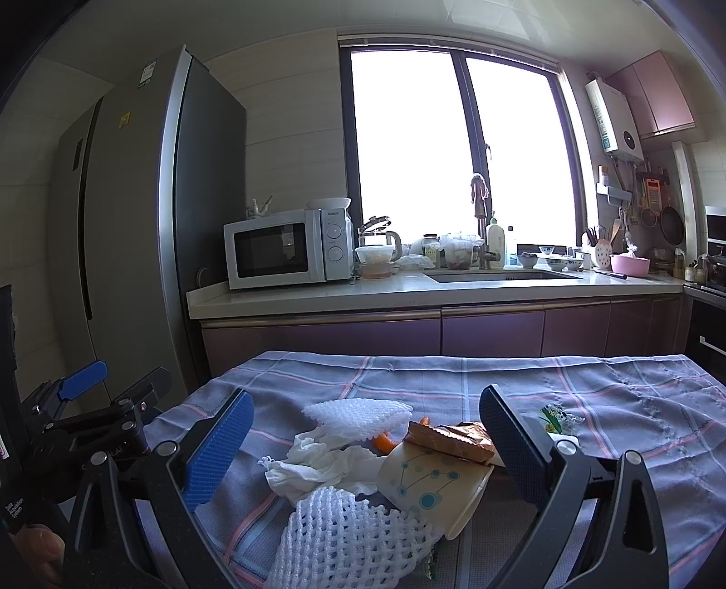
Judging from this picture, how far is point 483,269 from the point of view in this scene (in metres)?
1.157

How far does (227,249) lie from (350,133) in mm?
826

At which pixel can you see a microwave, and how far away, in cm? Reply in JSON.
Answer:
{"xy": [286, 254], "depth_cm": 89.4}

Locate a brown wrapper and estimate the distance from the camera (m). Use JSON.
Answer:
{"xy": [449, 442], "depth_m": 0.175}

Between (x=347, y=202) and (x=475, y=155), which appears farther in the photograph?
(x=475, y=155)

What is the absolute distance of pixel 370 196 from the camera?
129.2 centimetres

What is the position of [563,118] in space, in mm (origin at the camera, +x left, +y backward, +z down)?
(-1257, -1090, -1246)

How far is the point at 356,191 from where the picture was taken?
126.2cm

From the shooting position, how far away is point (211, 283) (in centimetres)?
89.7

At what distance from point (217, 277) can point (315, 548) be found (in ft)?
3.316

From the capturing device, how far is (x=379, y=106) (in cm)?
117.0

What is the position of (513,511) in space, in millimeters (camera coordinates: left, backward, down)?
(-123, -163, 163)

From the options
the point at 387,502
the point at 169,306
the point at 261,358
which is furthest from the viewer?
the point at 169,306

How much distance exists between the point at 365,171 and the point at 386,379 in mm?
1168

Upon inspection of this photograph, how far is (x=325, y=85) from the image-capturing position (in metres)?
1.045

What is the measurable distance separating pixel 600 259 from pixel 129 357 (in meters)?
2.146

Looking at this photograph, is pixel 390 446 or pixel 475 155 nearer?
pixel 390 446

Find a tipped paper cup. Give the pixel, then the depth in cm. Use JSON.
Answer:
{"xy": [431, 489], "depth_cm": 16.2}

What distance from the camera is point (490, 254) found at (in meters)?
1.124

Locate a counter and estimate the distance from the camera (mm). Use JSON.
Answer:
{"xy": [408, 294], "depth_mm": 715}

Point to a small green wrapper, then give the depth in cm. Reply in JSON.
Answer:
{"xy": [553, 417], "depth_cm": 24.4}

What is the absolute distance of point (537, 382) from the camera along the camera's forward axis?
0.351 metres
